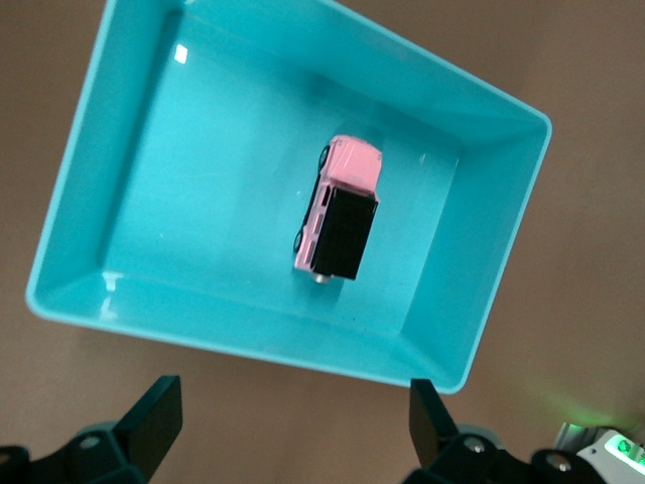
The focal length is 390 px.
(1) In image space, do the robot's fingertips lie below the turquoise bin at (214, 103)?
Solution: yes
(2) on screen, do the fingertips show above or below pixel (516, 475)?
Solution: above
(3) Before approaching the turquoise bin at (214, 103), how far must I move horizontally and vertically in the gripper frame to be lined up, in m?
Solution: 0.083m left, 0.159m up
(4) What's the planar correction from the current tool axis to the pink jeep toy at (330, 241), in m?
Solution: 0.017m right, 0.042m up
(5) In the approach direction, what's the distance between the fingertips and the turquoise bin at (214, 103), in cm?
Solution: 19.0cm
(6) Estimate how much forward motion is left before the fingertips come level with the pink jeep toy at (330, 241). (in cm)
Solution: 17.4cm
